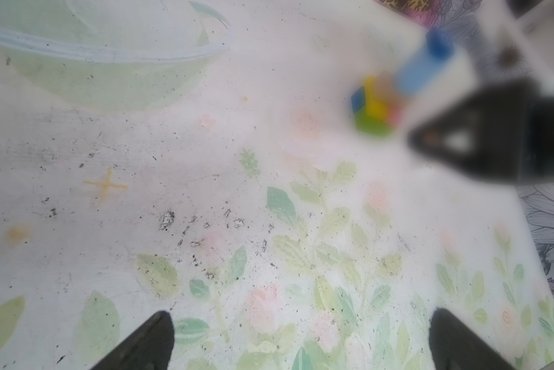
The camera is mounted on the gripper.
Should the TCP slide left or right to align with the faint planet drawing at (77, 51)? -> Left
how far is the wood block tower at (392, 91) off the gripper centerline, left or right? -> 0.132 meters right
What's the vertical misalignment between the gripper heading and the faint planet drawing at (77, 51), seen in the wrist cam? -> 0.073 meters up
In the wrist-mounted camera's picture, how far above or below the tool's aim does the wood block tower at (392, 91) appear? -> 0.019 meters up
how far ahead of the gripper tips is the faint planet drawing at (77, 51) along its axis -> 0.230 meters
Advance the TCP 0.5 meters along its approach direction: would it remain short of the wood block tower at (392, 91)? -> No
